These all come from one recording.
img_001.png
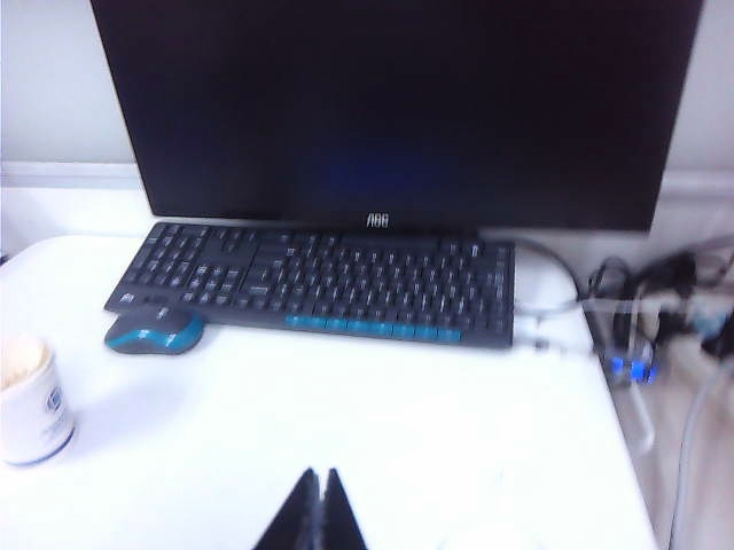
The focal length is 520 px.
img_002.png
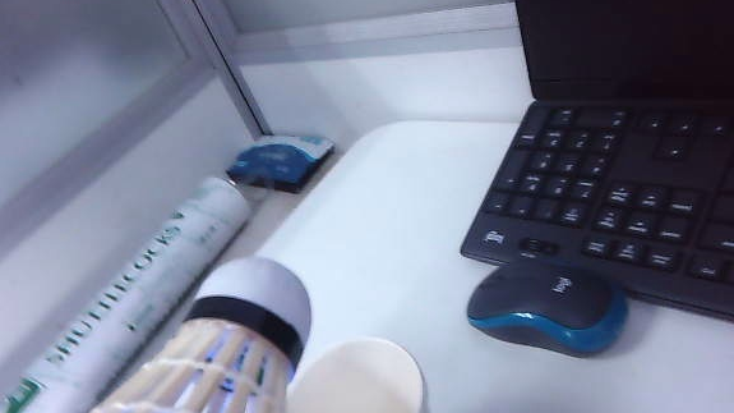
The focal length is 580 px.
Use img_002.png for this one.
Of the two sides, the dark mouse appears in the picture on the right.
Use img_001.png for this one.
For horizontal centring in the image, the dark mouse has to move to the right.
